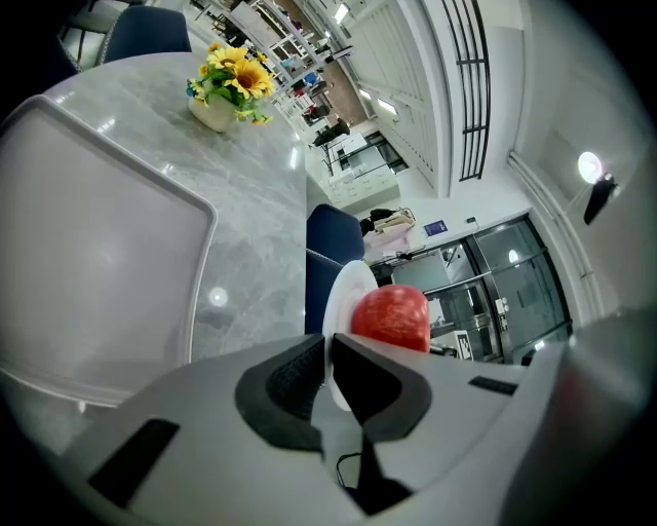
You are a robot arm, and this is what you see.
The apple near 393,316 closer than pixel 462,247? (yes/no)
yes
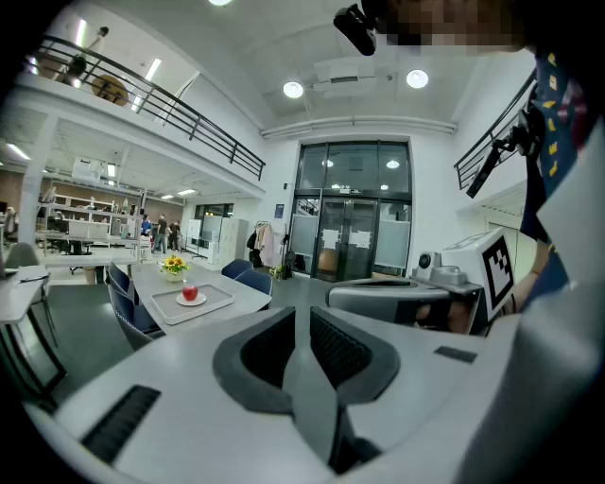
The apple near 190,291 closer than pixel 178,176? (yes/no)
yes
